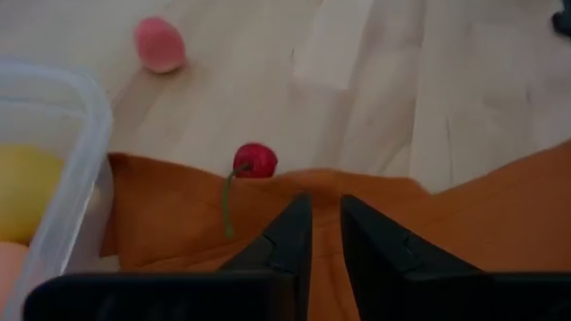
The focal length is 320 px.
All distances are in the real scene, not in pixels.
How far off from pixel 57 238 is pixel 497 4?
397 millimetres

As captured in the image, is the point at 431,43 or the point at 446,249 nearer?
the point at 446,249

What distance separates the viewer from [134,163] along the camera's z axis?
15.3 centimetres

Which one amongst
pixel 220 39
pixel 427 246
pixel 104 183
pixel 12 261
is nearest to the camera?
pixel 427 246

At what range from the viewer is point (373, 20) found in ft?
0.88

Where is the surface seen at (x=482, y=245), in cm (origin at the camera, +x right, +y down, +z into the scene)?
(11.4, 4.9, 17.9)

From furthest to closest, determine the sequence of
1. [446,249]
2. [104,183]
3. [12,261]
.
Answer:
[446,249] > [104,183] > [12,261]

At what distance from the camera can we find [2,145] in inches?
5.34

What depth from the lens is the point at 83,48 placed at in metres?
0.21

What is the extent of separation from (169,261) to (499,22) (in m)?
0.35

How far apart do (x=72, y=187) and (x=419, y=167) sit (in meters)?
0.19

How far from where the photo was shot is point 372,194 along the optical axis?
180 millimetres

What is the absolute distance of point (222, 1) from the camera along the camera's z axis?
9.87 inches

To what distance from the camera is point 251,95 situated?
0.21 metres

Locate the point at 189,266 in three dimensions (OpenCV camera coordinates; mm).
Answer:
(-43, 48, 145)

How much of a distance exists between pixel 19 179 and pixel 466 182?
9.29 inches

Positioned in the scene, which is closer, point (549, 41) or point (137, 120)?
point (137, 120)

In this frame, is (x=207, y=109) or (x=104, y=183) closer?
(x=104, y=183)

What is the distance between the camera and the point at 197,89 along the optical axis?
0.21 meters

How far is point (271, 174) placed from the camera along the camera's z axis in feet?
0.56

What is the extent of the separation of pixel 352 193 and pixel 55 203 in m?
0.14

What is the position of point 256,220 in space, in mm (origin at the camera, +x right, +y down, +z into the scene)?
(-14, 29, 156)

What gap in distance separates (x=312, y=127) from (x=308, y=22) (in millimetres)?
101
